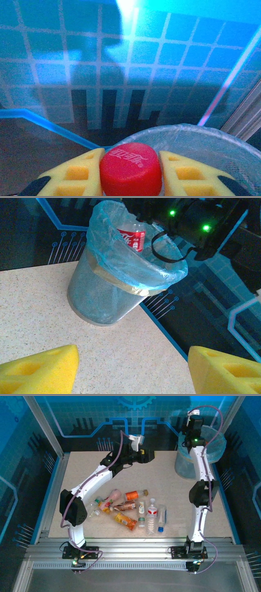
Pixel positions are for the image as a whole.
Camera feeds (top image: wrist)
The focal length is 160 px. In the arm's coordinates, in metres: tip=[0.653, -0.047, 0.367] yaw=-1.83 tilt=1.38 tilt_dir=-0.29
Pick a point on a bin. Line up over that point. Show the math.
Bin: pixel (212, 139)
Spot straight below the gripper: (133, 159)
Error right in the picture ≈ 0.117 m
Error up in the picture ≈ 0.083 m
Picture right, in the arm's axes = (cos(yaw), sin(yaw)) = (cos(-1.83), sin(-1.83)) = (-0.256, -0.967)
Picture up, in the arm's axes = (-sin(yaw), cos(yaw)) = (0.967, -0.256)
Move = error right × picture right + error up × picture up = 0.117 × (-0.256, -0.967) + 0.083 × (0.967, -0.256) = (0.050, -0.134) m
New position = tip + move = (0.653, -0.047) + (0.050, -0.134) = (0.703, -0.181) m
Length of the move = √(0.050² + (-0.134)²) = 0.143 m
Lined up already (within 0.02 m)? 0.143 ≥ 0.02, so no
